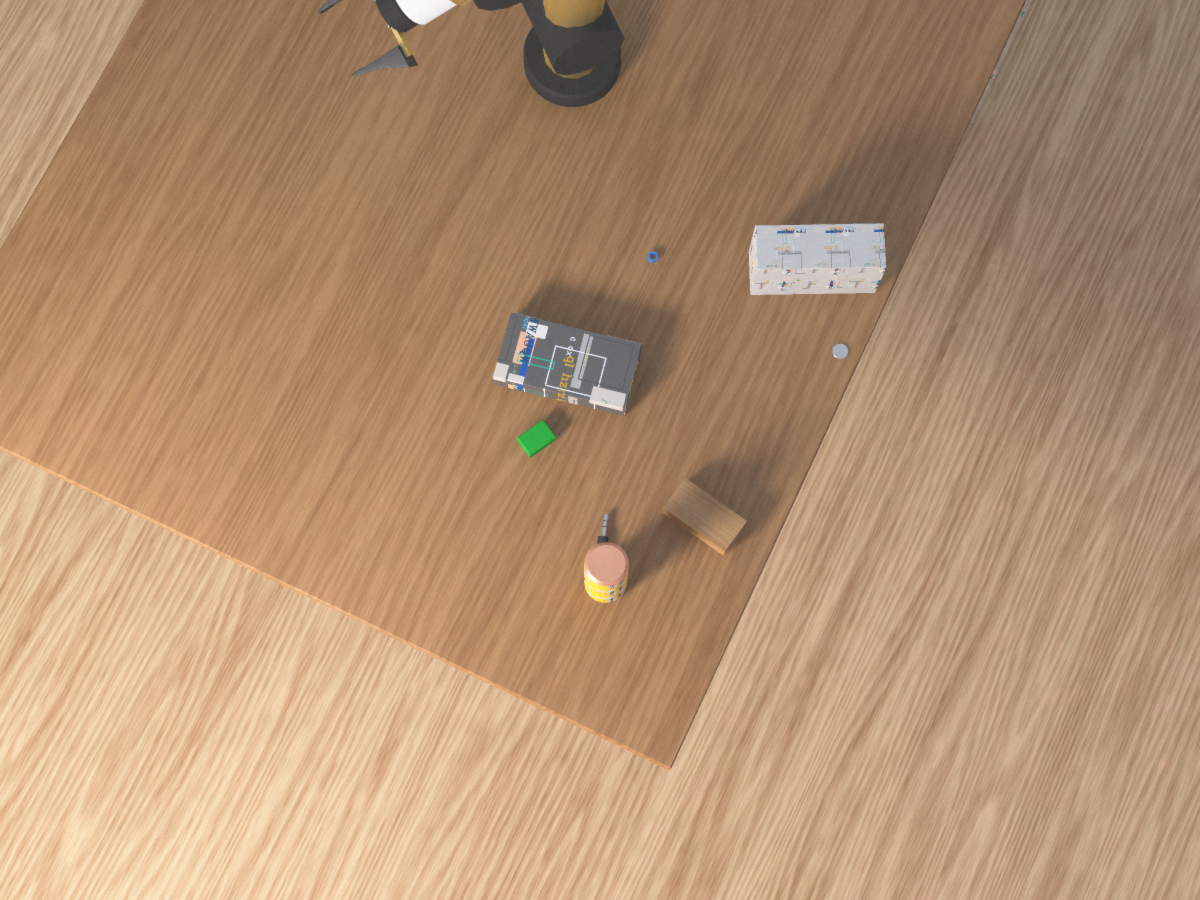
How far into the scene is the block at (704,516), counting from the camera in m? A rough figure will do. 2.4
distance camera the can at (606,572)
Report lengths in m. A rough figure will do. 2.3
Tell me the distance from the viewpoint to the spot at pixel (805,773). Report lengths in m. A rough figure will do. 3.2
I'd like to know which is nearer the camera: the spot at pixel (735,575) or the spot at pixel (1174,814). spot at pixel (735,575)
Depth estimate for the box at (816,258), please. Report lengths in m. A rough figure will do. 2.4
How distant is the can at (606,572) from the box at (816,258) in m? A rough figure will do. 0.5
If I'm looking through this camera, how far away is the spot at pixel (791,278) in m? A rough figure will do. 2.5
Let me check the distance from the spot at pixel (735,575) to the spot at pixel (805,773). Report lengths in m. A rough figure will do. 0.8
